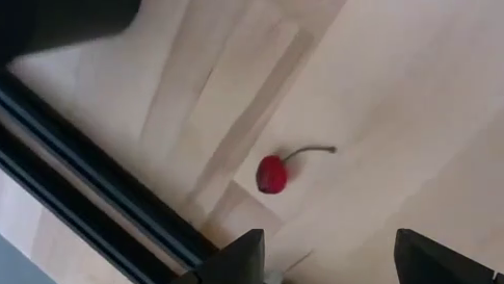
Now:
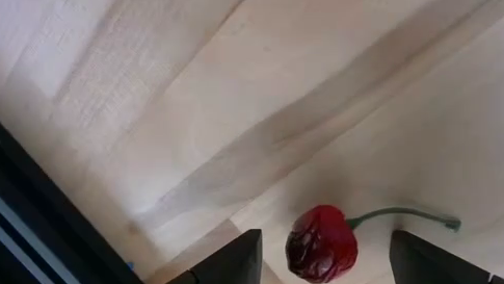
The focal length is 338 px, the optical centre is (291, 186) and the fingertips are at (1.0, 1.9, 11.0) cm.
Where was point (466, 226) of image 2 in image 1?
[338, 149]
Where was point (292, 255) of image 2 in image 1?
[258, 183]
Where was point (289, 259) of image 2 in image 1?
[257, 185]
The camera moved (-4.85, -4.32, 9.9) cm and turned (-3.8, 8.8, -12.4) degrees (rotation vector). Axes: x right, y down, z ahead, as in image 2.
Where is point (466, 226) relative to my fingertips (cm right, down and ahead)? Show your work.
In image 1: (338, 149)
Lens distortion: small
Without the rotation = (338, 149) rotated by (3.8, -8.8, 12.4) degrees = (296, 132)
Shift in x = 296 - 466 = -170 px
Pixels from centre = 296 - 291 = 5 px
Depth = (focal length * move right - pixels from centre * move ahead) / shift = (338 * (-4.85) - 5 * 9.9) / (-170) = (-1639.3 - 49.5) / (-170) = -1688.8 / (-170) = 9.9 cm
Right of the camera = (x - centre x) * depth / focal length = (466 - 291) * 9.9 / 338 = 5.1 cm
Down from the camera = (y - centre y) * depth / focal length = (226 - 186) * 9.9 / 338 = 1.2 cm
Offset = (right, down, depth) - fingertips = (5.1, 1.2, 9.9) - (1.0, 1.9, 11.0) = (4.1, -0.7, -1.1) cm
Between the fingers? maybe
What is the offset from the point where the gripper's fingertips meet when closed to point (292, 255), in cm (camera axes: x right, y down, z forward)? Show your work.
In image 1: (258, 183)
Lens distortion: small
Without the rotation = (258, 183) rotated by (3.8, -8.8, 12.4) degrees = (208, 147)
Shift in y = 147 - 255 = -108 px
Pixels from centre = 147 - 186 = -39 px
Depth = (focal length * move down - pixels from centre * move ahead) / shift = (338 * (-4.32) - (-39) * 9.9) / (-108) = (-1460.16 - (-386.1)) / (-108) = -1074.06 / (-108) = 9.9 cm
Right of the camera = (x - centre x) * depth / focal length = (292 - 291) * 9.9 / 338 = 0.0 cm
Down from the camera = (y - centre y) * depth / focal length = (255 - 186) * 9.9 / 338 = 2.0 cm
Offset = (right, down, depth) - fingertips = (0.0, 2.0, 9.9) - (1.0, 1.9, 11.0) = (-1.0, 0.1, -1.1) cm
Between the fingers? yes
